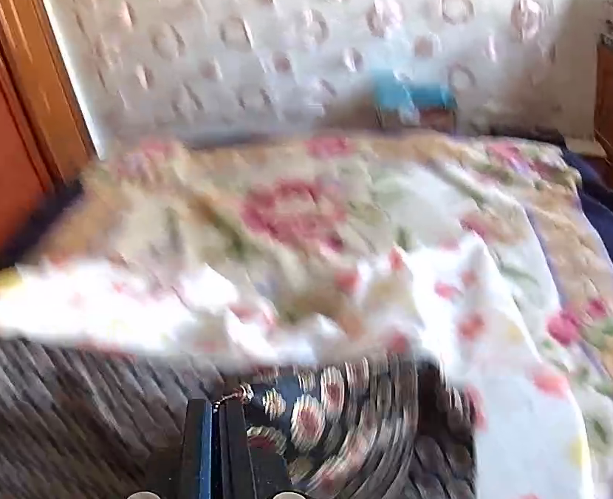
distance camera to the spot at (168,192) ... 115.9cm
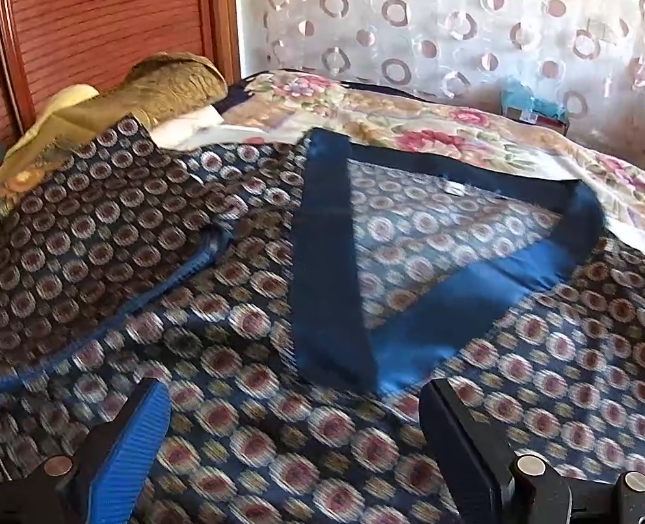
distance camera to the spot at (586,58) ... 133.7cm
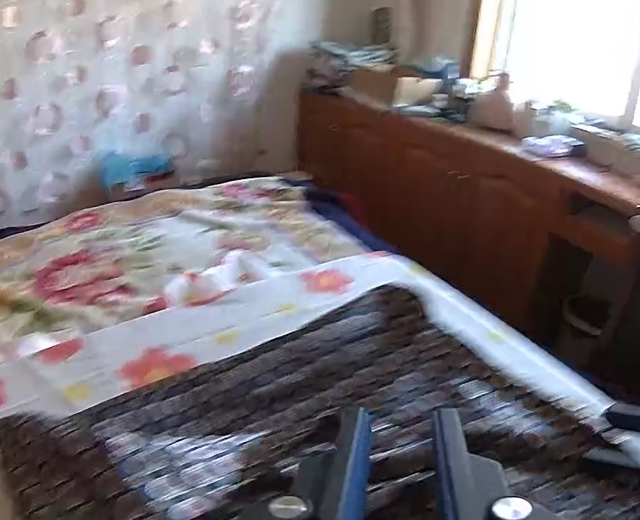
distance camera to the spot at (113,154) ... 176.3cm
